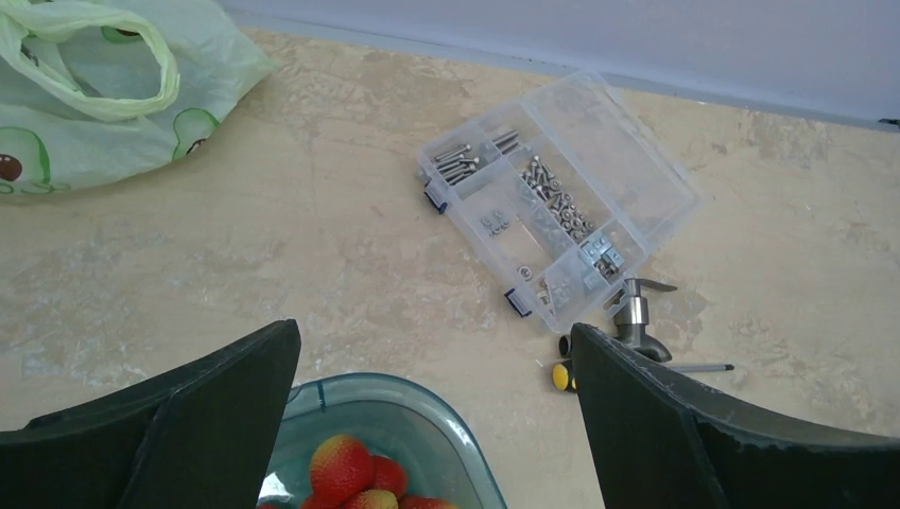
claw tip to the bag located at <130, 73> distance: 0.32m
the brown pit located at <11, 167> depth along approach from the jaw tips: 0.16m
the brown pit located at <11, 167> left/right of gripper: Left
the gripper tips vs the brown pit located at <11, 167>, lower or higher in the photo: Lower
